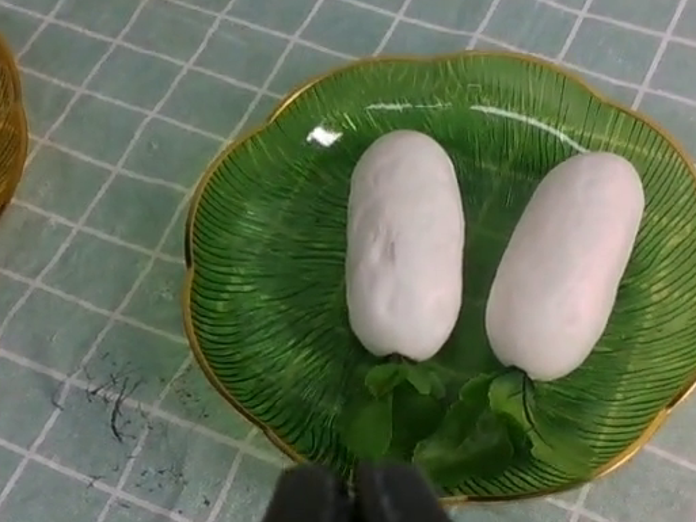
> What is the direct line distance between the green plate @ x=257, y=269 and pixel x=688, y=454 in mm?
220
> Estimate the distance from the camera to the green plate @ x=257, y=269. (in mm)
610
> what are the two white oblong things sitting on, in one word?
plate
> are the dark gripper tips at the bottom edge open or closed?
they look closed or nearly closed.
> What distance separates pixel x=178, y=328 from pixel x=438, y=143 in mm?
167
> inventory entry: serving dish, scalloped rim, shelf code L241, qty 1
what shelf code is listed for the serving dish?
shelf code L241
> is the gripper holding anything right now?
no, it doesn't look like it's holding anything.
